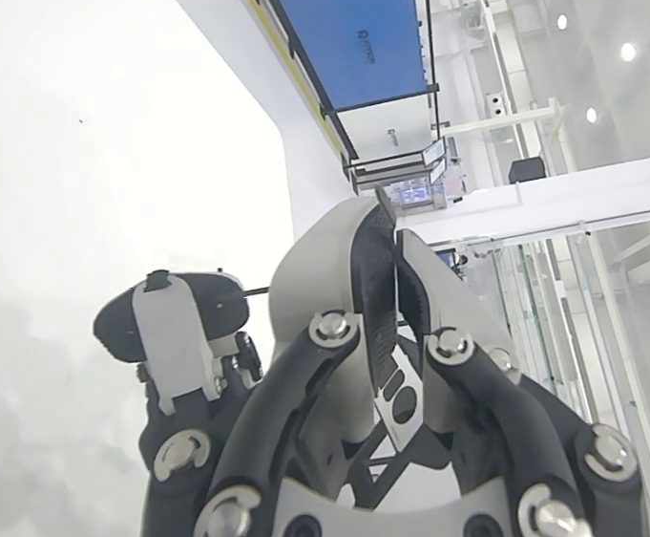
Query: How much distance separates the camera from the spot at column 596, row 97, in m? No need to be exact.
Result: about 4.42 m
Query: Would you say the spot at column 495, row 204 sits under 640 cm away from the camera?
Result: yes
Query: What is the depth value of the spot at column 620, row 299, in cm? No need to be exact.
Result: about 463 cm
